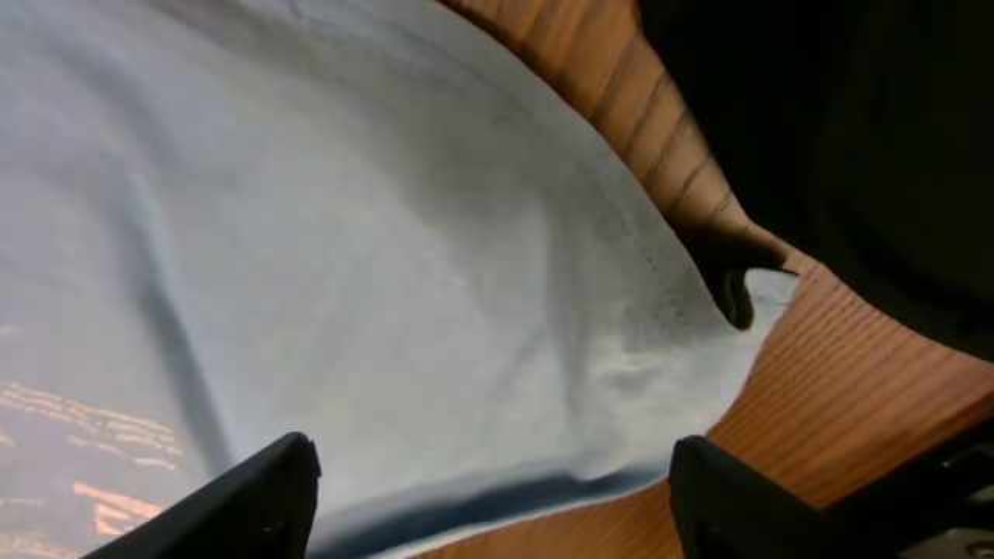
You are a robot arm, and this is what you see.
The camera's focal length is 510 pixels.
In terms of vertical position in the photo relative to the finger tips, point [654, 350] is further up.
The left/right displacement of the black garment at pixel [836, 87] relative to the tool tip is 2.7 inches to the right.
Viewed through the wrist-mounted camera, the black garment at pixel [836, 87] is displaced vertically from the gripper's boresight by 2.5 inches up.
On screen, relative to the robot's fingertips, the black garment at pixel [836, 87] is higher.
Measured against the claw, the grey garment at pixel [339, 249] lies left.
